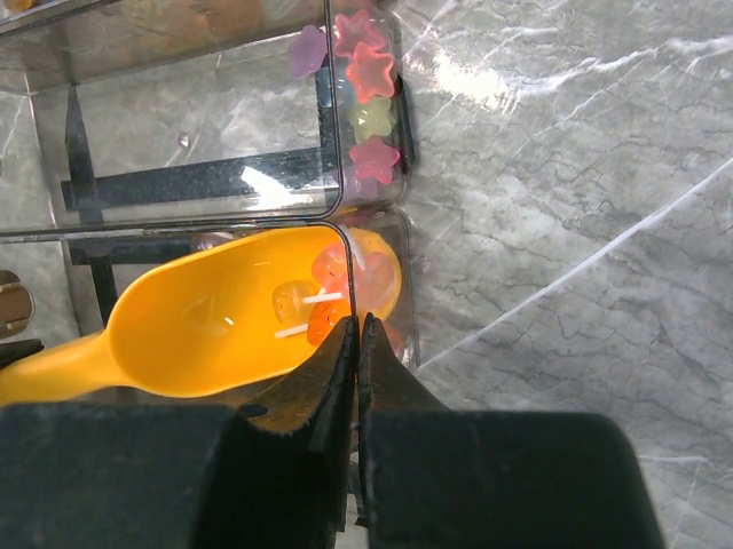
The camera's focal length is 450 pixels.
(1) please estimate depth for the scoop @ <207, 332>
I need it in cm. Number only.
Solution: 19.9
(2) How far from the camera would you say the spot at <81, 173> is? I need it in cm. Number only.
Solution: 25.5
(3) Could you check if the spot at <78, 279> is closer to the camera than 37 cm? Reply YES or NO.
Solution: YES
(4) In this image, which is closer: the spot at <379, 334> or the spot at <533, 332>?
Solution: spot at <379, 334>
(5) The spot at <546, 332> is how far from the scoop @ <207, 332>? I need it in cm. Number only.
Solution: 14.3
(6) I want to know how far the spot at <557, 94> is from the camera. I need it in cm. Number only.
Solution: 15.9
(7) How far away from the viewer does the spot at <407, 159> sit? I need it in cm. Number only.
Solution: 18.1
